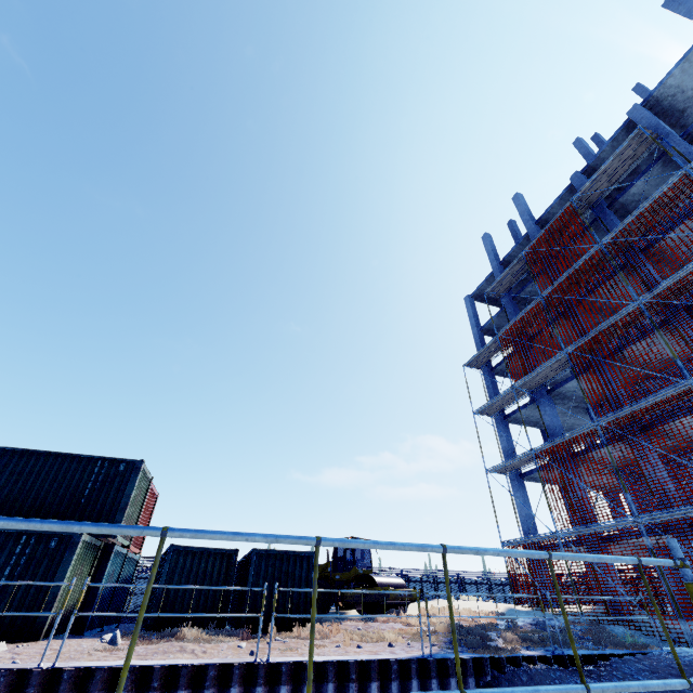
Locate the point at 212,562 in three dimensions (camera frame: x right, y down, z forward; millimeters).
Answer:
(-4912, 7934, 12727)

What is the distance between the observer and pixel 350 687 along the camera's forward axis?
24.6 feet

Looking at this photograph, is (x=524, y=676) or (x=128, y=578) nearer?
(x=524, y=676)

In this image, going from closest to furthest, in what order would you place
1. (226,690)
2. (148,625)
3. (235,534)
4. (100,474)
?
(235,534), (226,690), (148,625), (100,474)

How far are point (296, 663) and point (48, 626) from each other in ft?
23.6

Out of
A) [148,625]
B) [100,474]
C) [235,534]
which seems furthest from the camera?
[100,474]

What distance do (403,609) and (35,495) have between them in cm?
1480

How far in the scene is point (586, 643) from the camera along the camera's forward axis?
11570 millimetres

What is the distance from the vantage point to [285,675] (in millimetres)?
7262

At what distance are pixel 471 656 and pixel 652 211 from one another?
18.5m

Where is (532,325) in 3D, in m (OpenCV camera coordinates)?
(11.13, -1.27, 20.77)

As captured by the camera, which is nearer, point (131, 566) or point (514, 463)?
point (131, 566)

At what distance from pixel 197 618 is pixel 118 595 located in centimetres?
527

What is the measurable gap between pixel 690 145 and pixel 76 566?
30133mm

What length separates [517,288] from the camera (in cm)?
3059

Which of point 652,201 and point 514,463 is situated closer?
point 652,201

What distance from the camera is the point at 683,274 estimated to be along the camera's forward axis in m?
13.7

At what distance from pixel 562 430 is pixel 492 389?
20.4ft

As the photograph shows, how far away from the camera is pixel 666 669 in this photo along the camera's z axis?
907cm

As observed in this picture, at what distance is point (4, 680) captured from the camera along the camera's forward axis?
19.9 feet

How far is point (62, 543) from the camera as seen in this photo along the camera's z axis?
10031mm

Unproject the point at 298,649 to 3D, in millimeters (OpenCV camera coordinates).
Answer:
(-1305, 8195, 9383)

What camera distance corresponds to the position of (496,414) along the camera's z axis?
24922 mm
